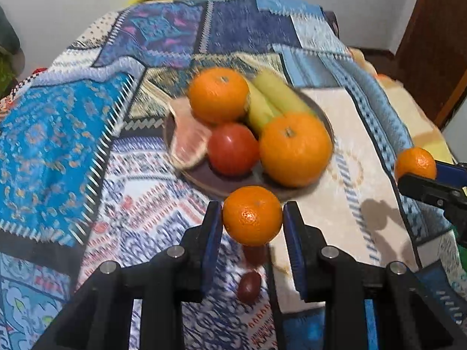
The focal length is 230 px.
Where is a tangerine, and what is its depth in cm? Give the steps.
Location: (219, 91)
Opposite edges: (189, 101), (248, 89)
Apparent size = sqrt((248 - 189)**2 + (101 - 89)**2) = 60 px
True size ~ 6.0 cm
Depth = focal length * true size / apparent size = 230 * 6.0 / 60 = 23.0 cm
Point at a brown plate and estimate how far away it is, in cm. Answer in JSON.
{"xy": [217, 186], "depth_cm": 20.3}
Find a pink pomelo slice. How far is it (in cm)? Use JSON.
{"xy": [192, 135], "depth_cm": 22.0}
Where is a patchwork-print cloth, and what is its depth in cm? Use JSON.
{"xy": [138, 58], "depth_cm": 32.1}
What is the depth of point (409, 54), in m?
1.608
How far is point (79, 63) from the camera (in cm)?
31.1
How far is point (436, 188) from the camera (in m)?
0.120
